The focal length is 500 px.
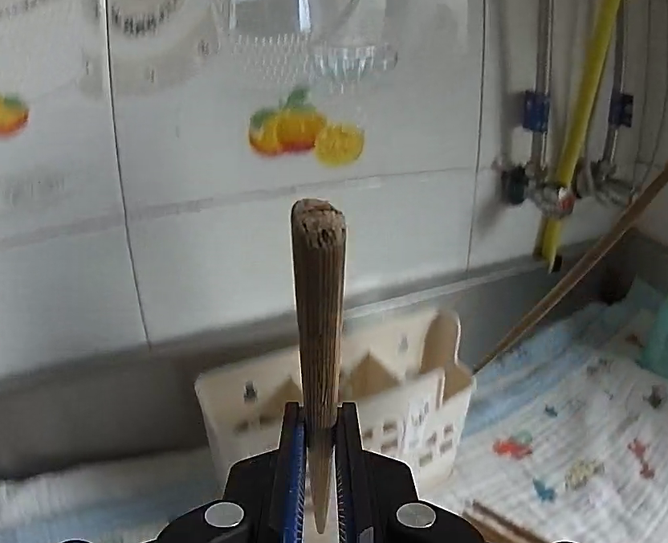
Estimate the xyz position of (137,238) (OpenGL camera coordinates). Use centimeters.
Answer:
(-14.7, 2.5, -35.2)

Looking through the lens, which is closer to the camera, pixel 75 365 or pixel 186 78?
pixel 186 78

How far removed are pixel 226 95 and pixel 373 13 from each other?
0.14m

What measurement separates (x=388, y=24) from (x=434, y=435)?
12.95 inches

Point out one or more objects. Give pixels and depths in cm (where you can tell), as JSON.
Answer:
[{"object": "white tiled wall", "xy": [398, 159], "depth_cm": 43.1}, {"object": "chopstick", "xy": [318, 295]}, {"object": "cream utensil holder", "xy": [398, 408], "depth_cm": 30.0}]

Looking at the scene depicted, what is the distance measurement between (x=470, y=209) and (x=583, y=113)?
0.565 ft

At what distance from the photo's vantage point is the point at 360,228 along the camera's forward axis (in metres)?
0.44

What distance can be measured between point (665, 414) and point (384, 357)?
35.1 centimetres

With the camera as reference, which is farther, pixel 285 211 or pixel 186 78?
pixel 285 211

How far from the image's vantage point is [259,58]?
0.34m

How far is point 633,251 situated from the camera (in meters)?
0.63

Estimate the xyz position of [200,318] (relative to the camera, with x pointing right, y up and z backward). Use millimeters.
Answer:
(-111, -39, -401)

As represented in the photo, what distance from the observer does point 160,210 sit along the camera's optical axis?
1.155 ft

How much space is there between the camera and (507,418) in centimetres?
46.2

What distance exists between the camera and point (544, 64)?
0.42 m

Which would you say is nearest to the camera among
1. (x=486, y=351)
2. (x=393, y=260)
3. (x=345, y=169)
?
(x=345, y=169)

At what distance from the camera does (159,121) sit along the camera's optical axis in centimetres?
32.7

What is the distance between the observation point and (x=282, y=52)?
348 mm
